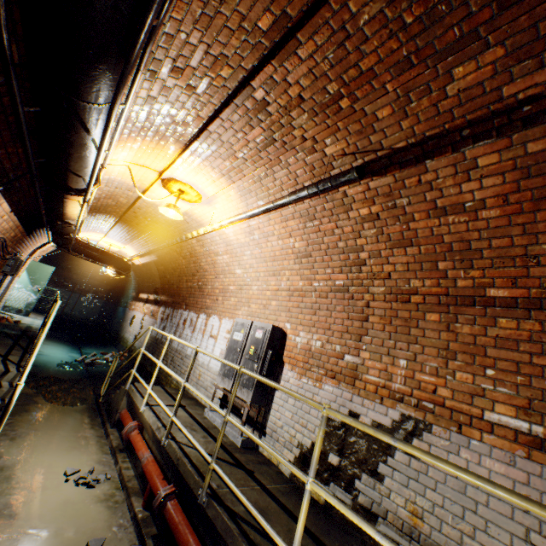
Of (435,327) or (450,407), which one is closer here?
(450,407)

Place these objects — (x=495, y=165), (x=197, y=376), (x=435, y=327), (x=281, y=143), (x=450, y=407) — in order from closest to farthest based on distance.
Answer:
(x=495, y=165) < (x=450, y=407) < (x=435, y=327) < (x=281, y=143) < (x=197, y=376)

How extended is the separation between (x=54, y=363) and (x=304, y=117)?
1102 centimetres

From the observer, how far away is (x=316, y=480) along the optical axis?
3383 mm

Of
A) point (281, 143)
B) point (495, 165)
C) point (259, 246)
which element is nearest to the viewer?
point (495, 165)

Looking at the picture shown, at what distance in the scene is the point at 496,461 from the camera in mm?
2295

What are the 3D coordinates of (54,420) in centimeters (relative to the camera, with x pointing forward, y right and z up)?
(541, -434, -292)

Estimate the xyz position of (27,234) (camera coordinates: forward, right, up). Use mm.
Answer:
(6965, -6257, 990)

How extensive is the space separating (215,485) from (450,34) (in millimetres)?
4384

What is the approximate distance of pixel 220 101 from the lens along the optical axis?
2.97 metres

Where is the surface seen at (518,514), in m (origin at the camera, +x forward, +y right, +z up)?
(2.10, 1.89, -1.86)

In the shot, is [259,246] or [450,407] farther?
[259,246]

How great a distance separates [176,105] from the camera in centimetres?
307

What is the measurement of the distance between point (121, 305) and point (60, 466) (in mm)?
13967

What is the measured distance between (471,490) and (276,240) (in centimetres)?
382

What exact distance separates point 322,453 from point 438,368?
5.97 ft

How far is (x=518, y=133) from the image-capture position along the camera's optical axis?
209 cm

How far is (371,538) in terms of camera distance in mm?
2746

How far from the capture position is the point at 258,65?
246cm

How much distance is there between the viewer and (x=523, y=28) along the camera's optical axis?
172cm

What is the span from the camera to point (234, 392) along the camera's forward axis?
9.89ft

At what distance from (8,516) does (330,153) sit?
5.40 meters

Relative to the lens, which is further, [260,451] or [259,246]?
[259,246]
